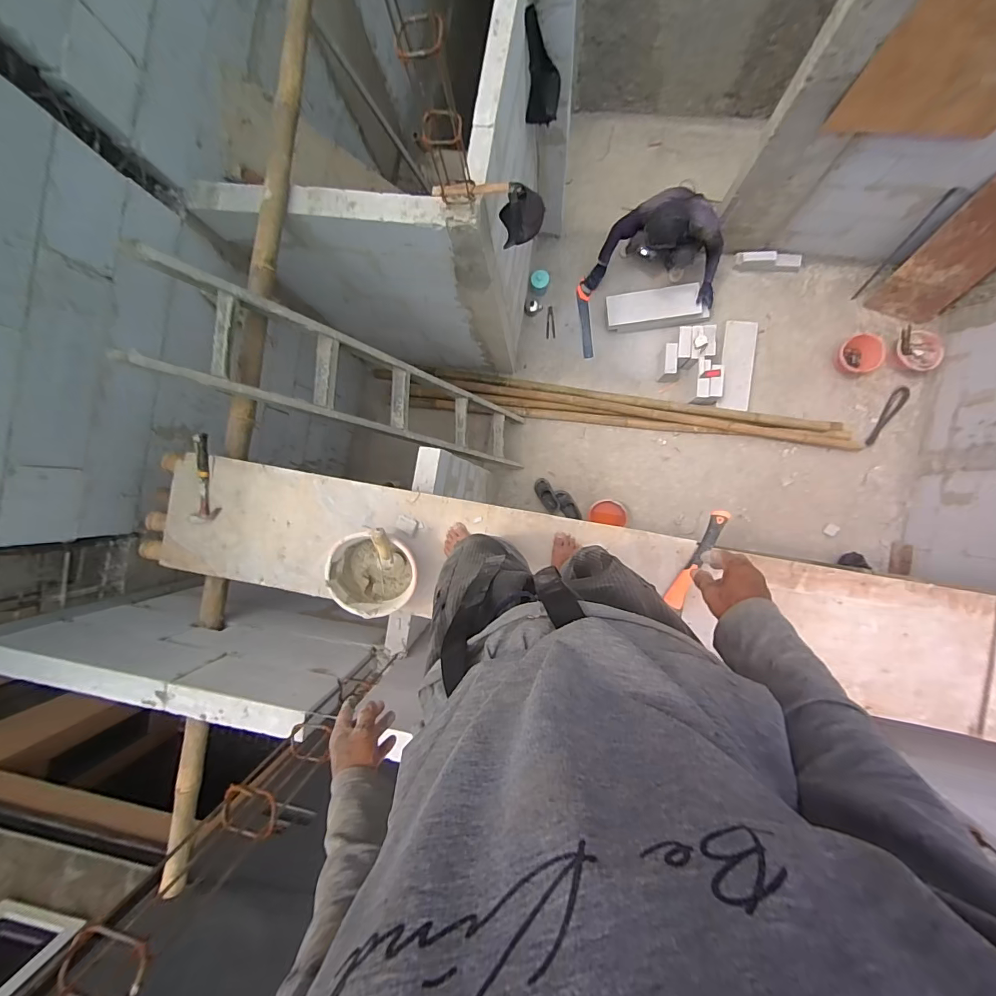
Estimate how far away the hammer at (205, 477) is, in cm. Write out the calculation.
Opposite edges: (204, 432), (208, 520)
Actual size parallel to the image plane ≈ 28.5 cm
Size in the image = √((208 − 204)² + (520 − 432)²) = 88 px
Focal length ≈ 420 px
Distance = focal length × actual size ÷ size in the image = 420 × 28.5 ÷ 88 = 136.0 cm
